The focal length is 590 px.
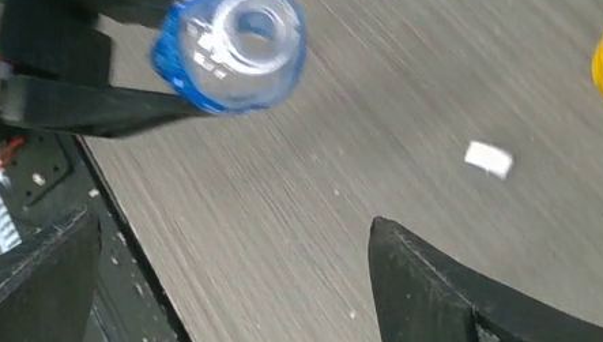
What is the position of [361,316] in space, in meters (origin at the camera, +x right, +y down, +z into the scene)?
(0.044, 0.110, 0.454)

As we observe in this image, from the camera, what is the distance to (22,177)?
57.7 centimetres

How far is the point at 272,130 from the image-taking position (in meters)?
0.504

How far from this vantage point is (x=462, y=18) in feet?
1.541

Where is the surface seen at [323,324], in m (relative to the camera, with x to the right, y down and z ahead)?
(0.015, 0.119, 0.462)

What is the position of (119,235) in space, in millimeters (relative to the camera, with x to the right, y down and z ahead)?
(-171, 59, 535)

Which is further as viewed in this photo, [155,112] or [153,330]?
[153,330]

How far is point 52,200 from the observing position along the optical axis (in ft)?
1.851

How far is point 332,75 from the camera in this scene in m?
0.496

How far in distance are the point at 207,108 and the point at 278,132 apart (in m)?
0.232

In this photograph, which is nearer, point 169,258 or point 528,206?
point 528,206

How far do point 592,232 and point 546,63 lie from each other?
0.406 ft

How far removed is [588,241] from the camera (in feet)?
1.365

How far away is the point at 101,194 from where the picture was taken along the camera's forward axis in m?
0.552

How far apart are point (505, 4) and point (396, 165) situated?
0.147 meters

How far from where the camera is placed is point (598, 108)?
0.429 meters

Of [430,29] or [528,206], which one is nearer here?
[528,206]

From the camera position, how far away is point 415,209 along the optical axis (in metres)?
0.456

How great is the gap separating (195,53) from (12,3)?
90mm

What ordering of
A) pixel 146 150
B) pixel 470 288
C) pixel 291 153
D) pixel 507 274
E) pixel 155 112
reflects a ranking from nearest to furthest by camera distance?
pixel 470 288, pixel 155 112, pixel 507 274, pixel 291 153, pixel 146 150

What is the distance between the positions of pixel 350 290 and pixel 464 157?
0.132 metres

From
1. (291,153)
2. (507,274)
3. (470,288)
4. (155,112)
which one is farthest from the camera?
(291,153)

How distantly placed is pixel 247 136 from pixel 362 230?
5.12 inches
